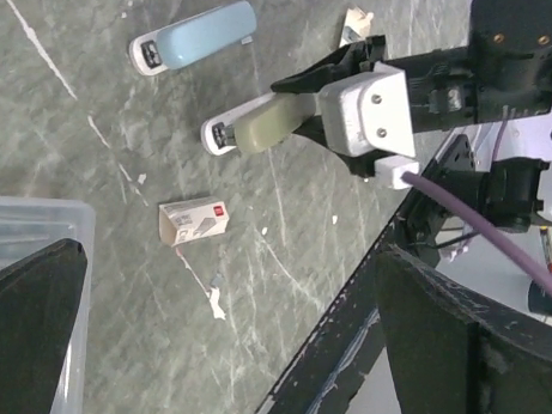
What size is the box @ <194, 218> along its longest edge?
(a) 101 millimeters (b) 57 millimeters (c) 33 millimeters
(b) 57 millimeters
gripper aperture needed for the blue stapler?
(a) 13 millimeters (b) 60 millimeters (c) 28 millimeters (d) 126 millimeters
(c) 28 millimeters
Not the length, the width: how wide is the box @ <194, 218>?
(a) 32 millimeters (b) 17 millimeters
(a) 32 millimeters
